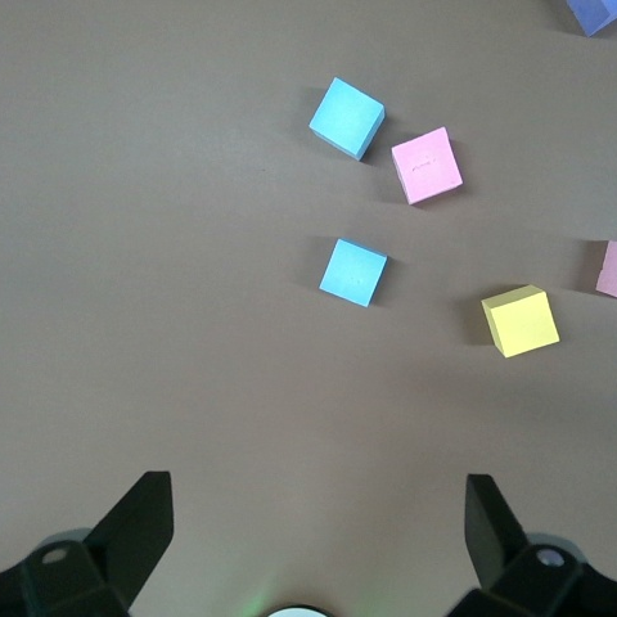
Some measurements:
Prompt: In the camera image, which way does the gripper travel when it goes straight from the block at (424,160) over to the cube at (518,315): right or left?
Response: right

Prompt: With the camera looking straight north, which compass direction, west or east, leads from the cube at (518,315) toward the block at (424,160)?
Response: west

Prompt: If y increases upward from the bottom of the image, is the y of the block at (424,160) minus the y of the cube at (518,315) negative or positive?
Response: positive

